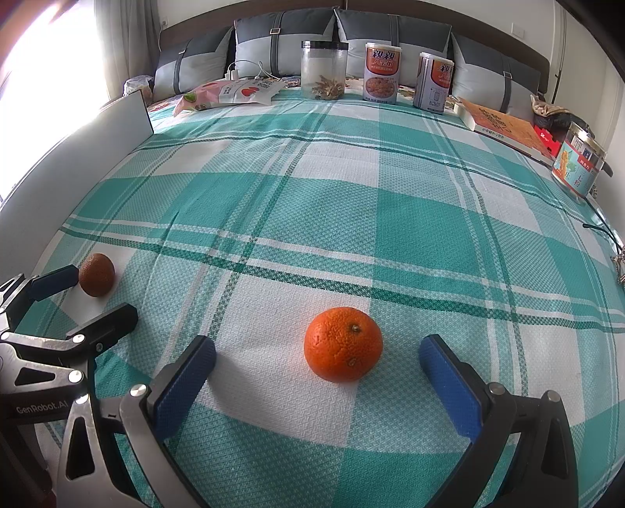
The 3D distance between the snack bag at (227, 94) and the bright orange at (343, 344) comes to forty-five centimetres.
Measured from the camera, the farther of the bright orange at (343, 344) and the snack bag at (227, 94) is the snack bag.
Pixel (124, 312) has a depth from the camera of ten centimetres.
The camera is separated from pixel (223, 440) by eight centimetres.
The depth at pixel (372, 107) is thirty-three centimetres.
The Euclidean distance from pixel (372, 107) to pixel (304, 222) measures thirty-one centimetres.
From the lens, pixel (441, 381) is about eight centimetres away.
The distance between the lens and pixel (459, 351) is ten centimetres.
